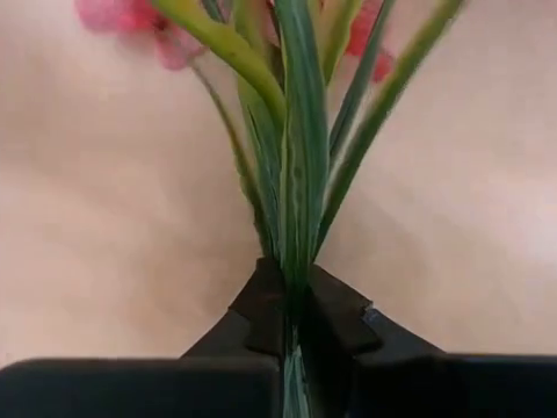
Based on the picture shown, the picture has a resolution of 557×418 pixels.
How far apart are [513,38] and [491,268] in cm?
6.6

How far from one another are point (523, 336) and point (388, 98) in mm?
82

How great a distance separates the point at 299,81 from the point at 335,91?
0.047ft

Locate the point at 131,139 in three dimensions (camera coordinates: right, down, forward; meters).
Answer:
(-0.047, -0.022, 0.116)

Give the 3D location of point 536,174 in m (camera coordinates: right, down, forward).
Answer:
(0.074, -0.010, 0.114)

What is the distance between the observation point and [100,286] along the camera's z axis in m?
0.120

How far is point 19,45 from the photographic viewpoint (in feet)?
0.376

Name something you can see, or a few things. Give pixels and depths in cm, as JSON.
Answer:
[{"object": "pink sprig", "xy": [290, 151], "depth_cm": 10.6}]

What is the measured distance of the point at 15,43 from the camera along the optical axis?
0.115 m

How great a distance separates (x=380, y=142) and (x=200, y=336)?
0.083 meters

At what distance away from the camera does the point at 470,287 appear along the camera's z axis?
0.116 metres

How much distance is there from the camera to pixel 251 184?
116mm

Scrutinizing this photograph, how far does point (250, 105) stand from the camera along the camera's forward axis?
4.39 inches

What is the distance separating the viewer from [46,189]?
0.118 metres

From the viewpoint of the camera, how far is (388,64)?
0.112 meters
